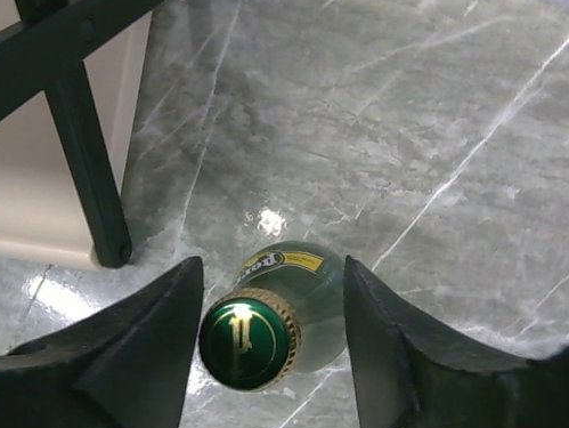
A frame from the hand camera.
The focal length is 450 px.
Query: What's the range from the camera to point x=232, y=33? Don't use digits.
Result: thirty-three centimetres
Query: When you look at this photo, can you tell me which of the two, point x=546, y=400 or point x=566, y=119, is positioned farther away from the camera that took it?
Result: point x=566, y=119
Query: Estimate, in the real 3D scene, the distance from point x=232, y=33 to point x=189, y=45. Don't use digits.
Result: three centimetres
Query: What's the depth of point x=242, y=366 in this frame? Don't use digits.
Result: twelve centimetres
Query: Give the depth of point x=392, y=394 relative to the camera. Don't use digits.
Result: seven centimetres
